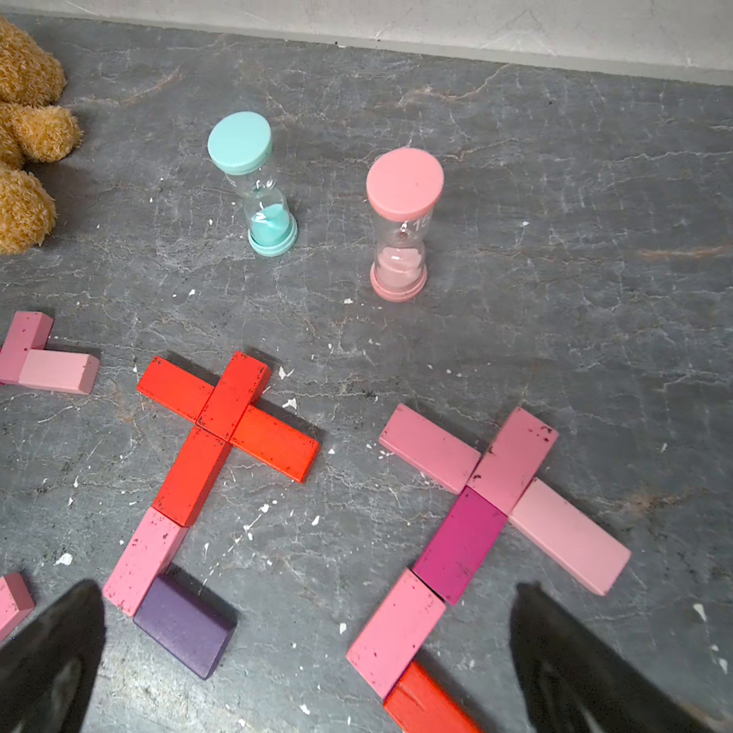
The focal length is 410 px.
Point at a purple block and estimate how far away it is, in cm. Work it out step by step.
Location: (177, 619)
Opposite edges: (145, 596), (222, 654)
Size in the image = √((222 - 145)² + (654 - 596)²) = 96 px
Physical size ≈ 6.1 cm
Distance = focal length · physical size / size in the image = 410 · 6.1 / 96 = 26.1 cm
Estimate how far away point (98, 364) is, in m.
0.348
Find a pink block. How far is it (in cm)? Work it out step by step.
Location: (592, 556)
Opposite edges: (552, 558), (586, 516)
Size in the image = √((586 - 552)² + (558 - 516)²) = 54 px
Physical size ≈ 3.1 cm
Distance = focal length · physical size / size in the image = 410 · 3.1 / 54 = 23.5 cm
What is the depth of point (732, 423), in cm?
25.6
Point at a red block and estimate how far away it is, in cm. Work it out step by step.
Location: (201, 456)
Opposite edges: (172, 467), (211, 488)
Size in the image = √((211 - 172)² + (488 - 467)²) = 44 px
Physical size ≈ 3.2 cm
Distance = focal length · physical size / size in the image = 410 · 3.2 / 44 = 29.8 cm
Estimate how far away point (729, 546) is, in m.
0.237
